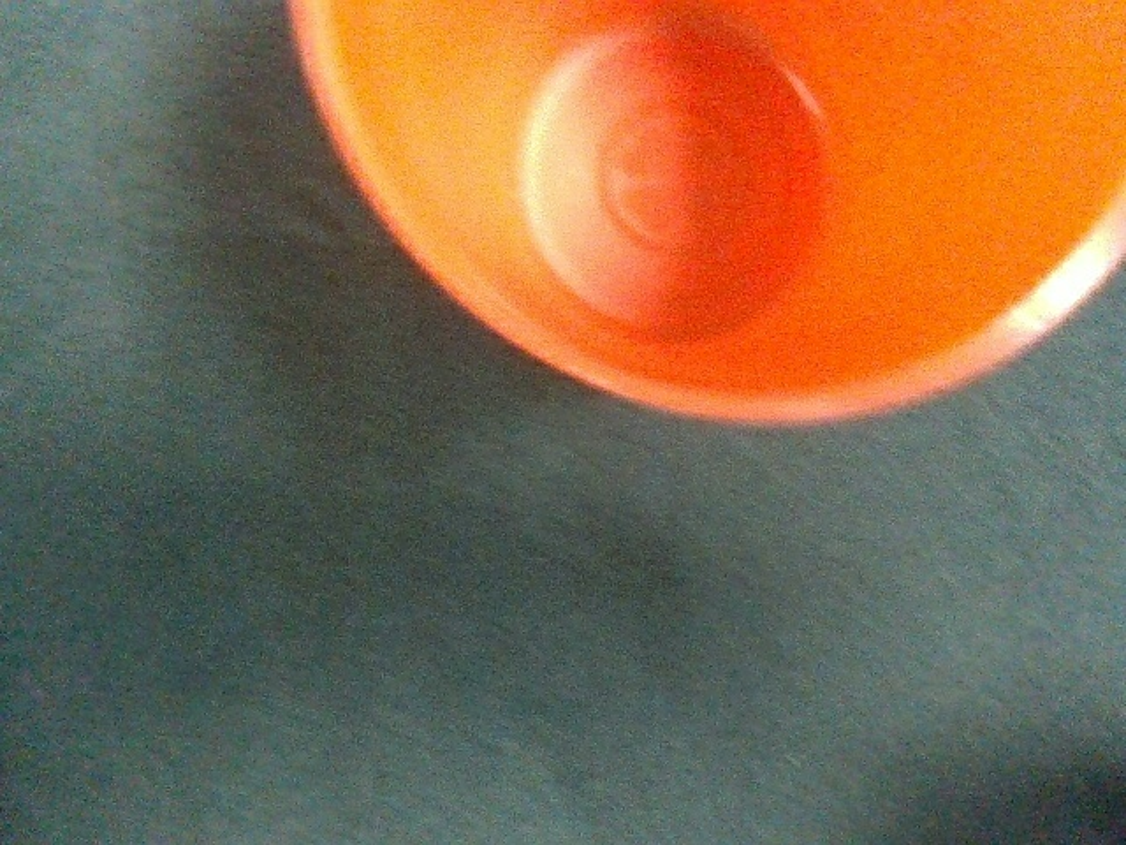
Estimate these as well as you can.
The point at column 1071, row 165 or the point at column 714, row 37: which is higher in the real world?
The point at column 1071, row 165

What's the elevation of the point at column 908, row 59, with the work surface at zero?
32 millimeters

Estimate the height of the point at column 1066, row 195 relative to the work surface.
73 millimeters

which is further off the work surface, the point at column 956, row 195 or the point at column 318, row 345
The point at column 956, row 195

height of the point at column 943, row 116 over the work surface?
40 millimeters

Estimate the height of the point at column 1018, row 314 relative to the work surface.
83 millimeters

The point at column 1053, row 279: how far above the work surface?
83 millimeters

